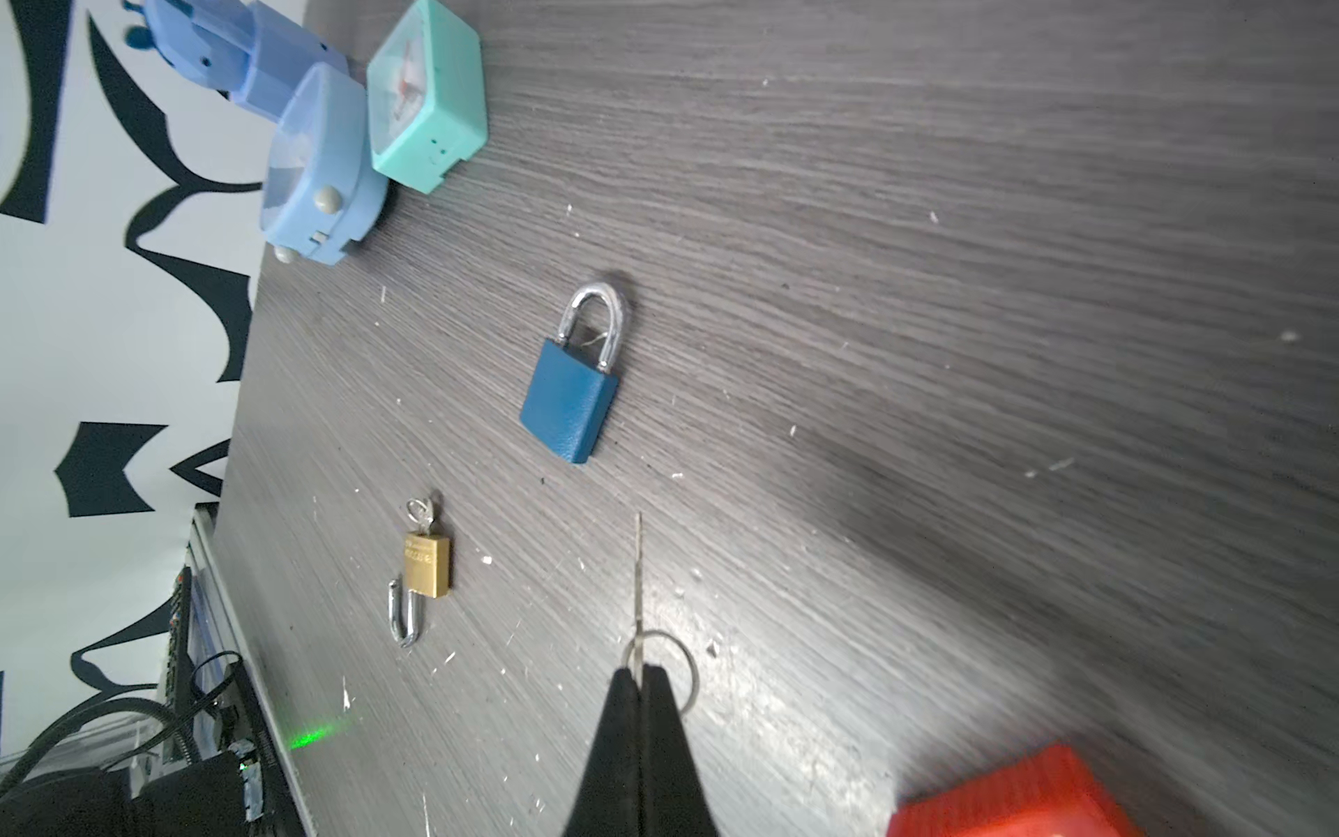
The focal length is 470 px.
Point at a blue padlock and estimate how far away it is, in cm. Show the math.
Pixel: (569, 396)
Edges: (551, 449), (608, 284)
Apparent size = √((608 - 551)² + (449 - 284)²) = 175 px
Actual size ≈ 6.2 cm
Distance from the camera = focal length × actual size / apparent size = 470 × 6.2 / 175 = 16.7 cm
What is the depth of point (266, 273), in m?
0.430
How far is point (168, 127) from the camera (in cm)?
41.3
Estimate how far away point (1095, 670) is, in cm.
10.1
